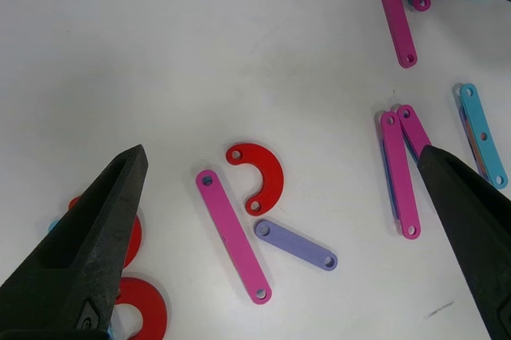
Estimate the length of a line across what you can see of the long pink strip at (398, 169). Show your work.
True size ≈ 13.0 cm
Edges: (387, 111), (412, 238)
Size in the image = √((412 − 387)² + (238 − 111)²) = 129 px
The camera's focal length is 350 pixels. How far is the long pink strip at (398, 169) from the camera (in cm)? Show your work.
Depth = focal length × true size ÷ size in the image = 350 × 13.0 ÷ 129 = 35.3 cm
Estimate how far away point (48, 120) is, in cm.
29.6
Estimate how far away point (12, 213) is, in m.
0.29
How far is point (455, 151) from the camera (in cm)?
37.7
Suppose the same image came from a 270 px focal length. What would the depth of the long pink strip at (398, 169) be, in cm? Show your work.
Depth = focal length × true size ÷ size in the image = 270 × 13.0 ÷ 129 = 27.2 cm
